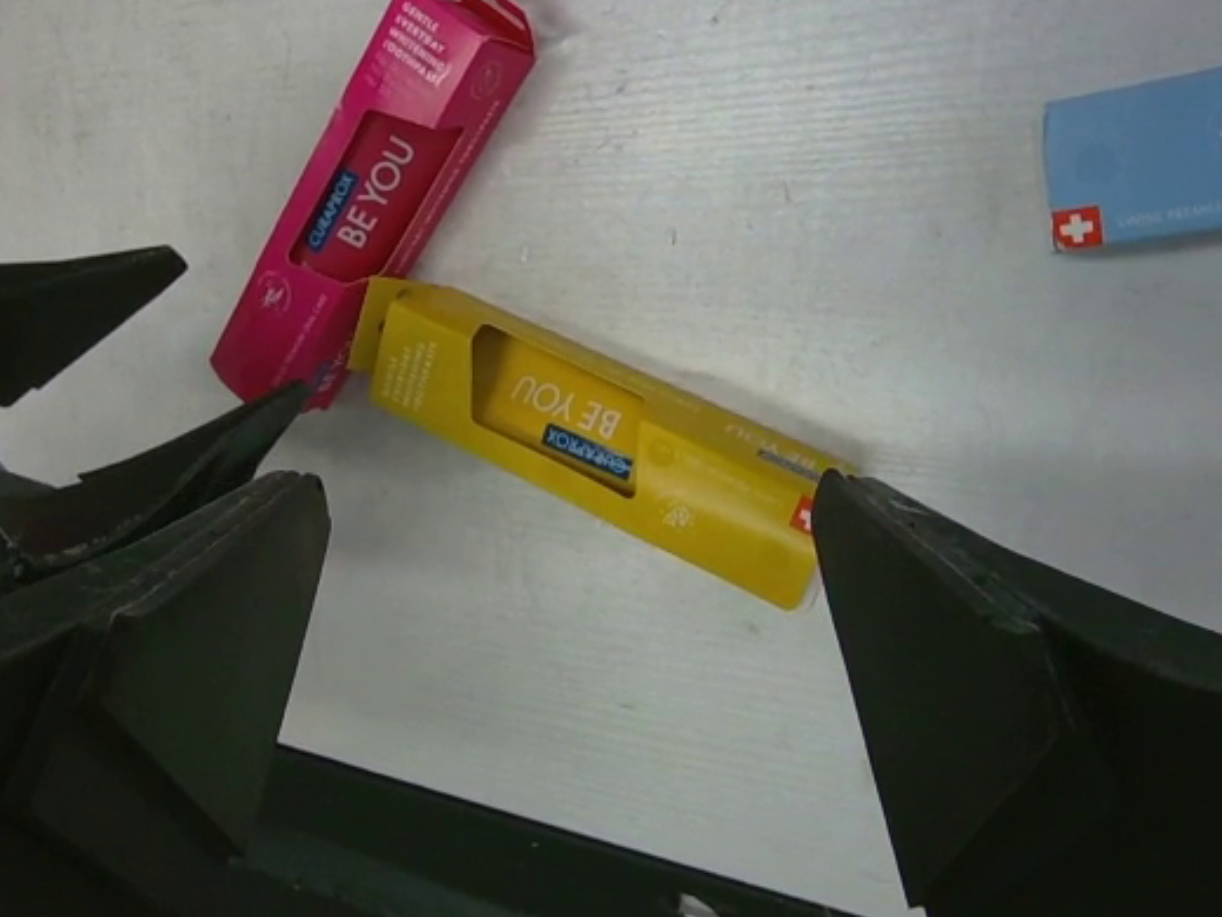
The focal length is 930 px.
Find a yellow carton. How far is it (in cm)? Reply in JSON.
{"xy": [703, 483], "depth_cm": 27.0}
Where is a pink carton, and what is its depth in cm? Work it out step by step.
Location: (447, 59)
Endpoints: (312, 160), (435, 224)
Apparent size = √((435 - 312)² + (224 - 160)²) = 139 px
True size ≈ 4.7 cm
Depth = focal length × true size / apparent size = 930 × 4.7 / 139 = 31.4 cm
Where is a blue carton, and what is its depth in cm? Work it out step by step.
Location: (1216, 149)
Endpoints: (1179, 78), (1203, 231)
Apparent size = √((1203 - 1179)² + (231 - 78)²) = 155 px
True size ≈ 3.6 cm
Depth = focal length × true size / apparent size = 930 × 3.6 / 155 = 21.6 cm
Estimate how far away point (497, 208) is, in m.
0.326
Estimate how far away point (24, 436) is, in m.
0.455
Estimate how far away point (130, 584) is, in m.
0.094
